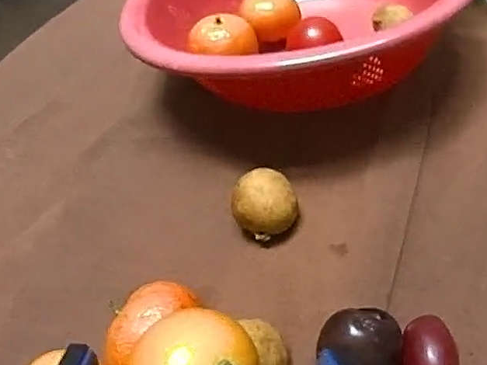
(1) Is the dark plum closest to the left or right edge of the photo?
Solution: right
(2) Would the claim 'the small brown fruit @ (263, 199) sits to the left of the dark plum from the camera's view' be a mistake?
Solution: no
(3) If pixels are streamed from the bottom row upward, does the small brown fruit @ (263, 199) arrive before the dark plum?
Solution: no
